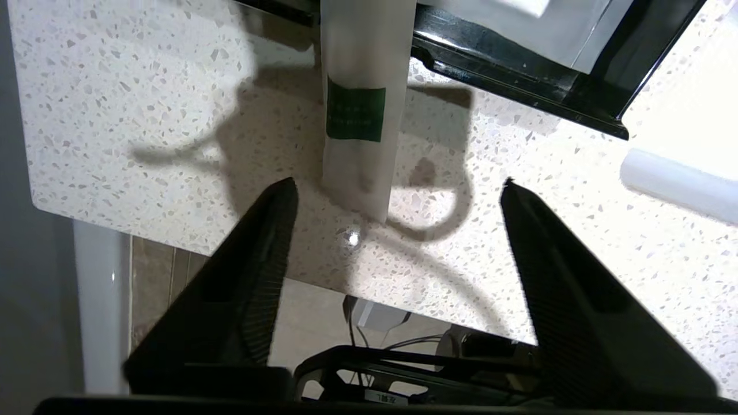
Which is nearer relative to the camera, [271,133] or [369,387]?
[271,133]

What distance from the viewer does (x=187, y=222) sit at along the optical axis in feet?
0.75

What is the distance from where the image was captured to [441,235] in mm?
227

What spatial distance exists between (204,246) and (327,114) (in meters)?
0.13

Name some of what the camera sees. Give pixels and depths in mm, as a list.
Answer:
- long pale packet (358,104): 151 mm
- speckled counter (145,115): 198 mm

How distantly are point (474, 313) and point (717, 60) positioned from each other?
0.19 meters

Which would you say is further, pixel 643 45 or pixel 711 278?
pixel 711 278

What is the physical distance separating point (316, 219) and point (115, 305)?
535mm

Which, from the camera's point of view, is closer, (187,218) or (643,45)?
(643,45)

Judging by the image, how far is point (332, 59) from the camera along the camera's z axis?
0.14 m

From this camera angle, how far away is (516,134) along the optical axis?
196mm

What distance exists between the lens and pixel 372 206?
199 mm

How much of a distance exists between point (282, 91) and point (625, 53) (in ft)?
0.50

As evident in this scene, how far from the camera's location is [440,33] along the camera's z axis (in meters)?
0.16

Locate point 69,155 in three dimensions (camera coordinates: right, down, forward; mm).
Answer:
(-171, -33, 211)

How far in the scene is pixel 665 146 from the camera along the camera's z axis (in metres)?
0.20

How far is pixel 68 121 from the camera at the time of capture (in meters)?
0.20

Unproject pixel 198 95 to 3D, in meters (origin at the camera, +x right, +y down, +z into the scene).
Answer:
(-0.089, -0.061, 0.193)
